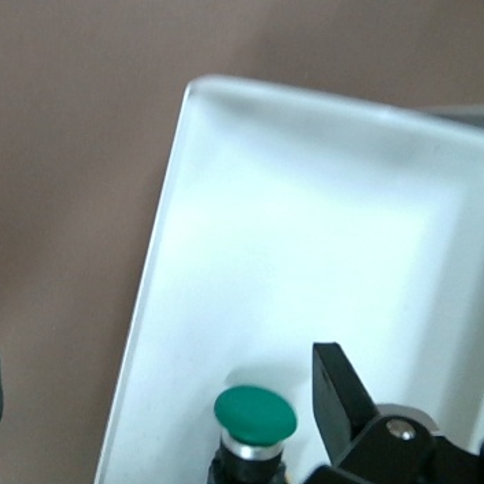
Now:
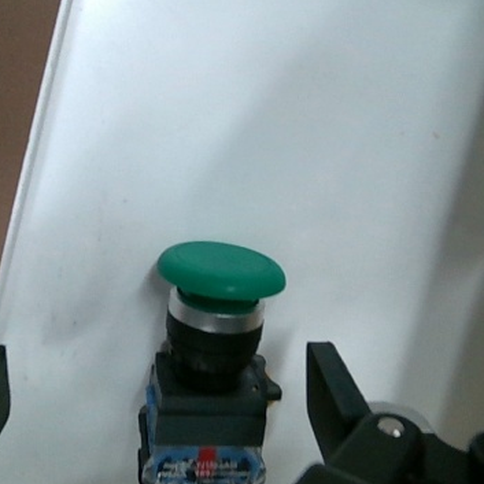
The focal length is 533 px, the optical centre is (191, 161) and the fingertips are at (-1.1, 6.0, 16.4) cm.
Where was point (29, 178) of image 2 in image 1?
[131, 343]
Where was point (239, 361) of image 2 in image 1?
[266, 477]
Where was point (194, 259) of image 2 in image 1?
[237, 406]
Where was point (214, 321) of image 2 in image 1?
[249, 451]
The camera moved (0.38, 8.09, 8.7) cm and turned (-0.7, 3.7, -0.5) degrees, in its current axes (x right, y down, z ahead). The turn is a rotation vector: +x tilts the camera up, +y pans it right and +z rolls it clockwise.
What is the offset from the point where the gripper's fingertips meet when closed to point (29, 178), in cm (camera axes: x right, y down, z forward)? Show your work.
Same point in image 1: (131, 343)
Lens distortion: small
With the camera's turn undone = (131, 343) rotated by (0.7, -3.7, 0.5) degrees = (95, 337)
Parallax in y = 337 - 178 = 159 px
Pixels from centre = 337 - 161 = 176 px
Depth = (focal length * move down - pixels from centre * move ahead) / parallax = (533 * 8.09 - 176 * 8.7) / 159 = (4311.97 - 1531.2) / 159 = 2780.77 / 159 = 17.5 cm
Right of the camera = (x - centre x) * depth / focal length = (29 - 191) * 17.5 / 533 = -5.3 cm
Down from the camera = (y - centre y) * depth / focal length = (178 - 161) * 17.5 / 533 = 0.6 cm
From the fingertips = (right, down, depth) - fingertips = (-5.3, 0.6, 17.5) - (-1.1, 6.0, 16.4) = (-4.2, -5.4, 1.1) cm
Between the fingers? no
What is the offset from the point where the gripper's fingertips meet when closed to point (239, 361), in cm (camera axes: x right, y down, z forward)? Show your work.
Same point in image 1: (266, 477)
Lens distortion: small
With the camera's turn undone = (266, 477) rotated by (0.7, -3.7, 0.5) degrees = (228, 467)
Parallax in y = 467 - 361 = 106 px
Pixels from centre = 467 - 161 = 306 px
Depth = (focal length * move down - pixels from centre * move ahead) / parallax = (533 * 8.09 - 306 * 8.7) / 106 = (4311.97 - 2662.2) / 106 = 1649.77 / 106 = 15.6 cm
Right of the camera = (x - centre x) * depth / focal length = (239 - 191) * 15.6 / 533 = 1.4 cm
Down from the camera = (y - centre y) * depth / focal length = (361 - 161) * 15.6 / 533 = 5.9 cm
From the fingertips = (right, down, depth) - fingertips = (1.4, 5.9, 15.6) - (-1.1, 6.0, 16.4) = (2.5, -0.1, -0.8) cm
Between the fingers? maybe
